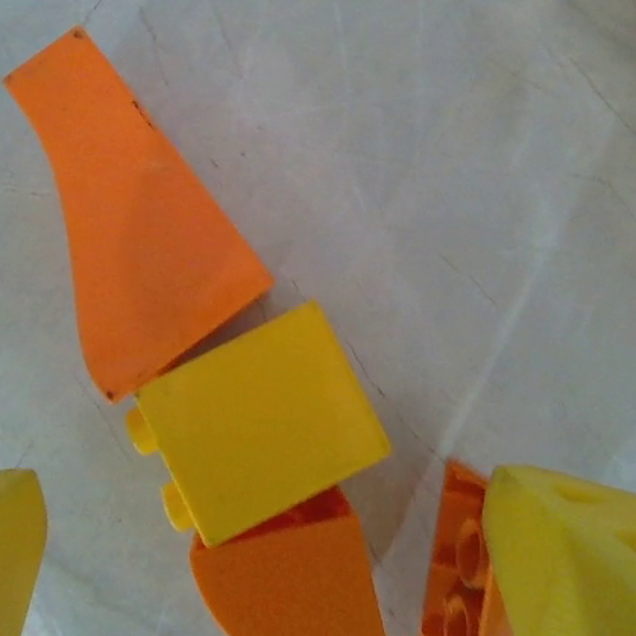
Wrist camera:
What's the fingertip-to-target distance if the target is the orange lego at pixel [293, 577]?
2.4 cm
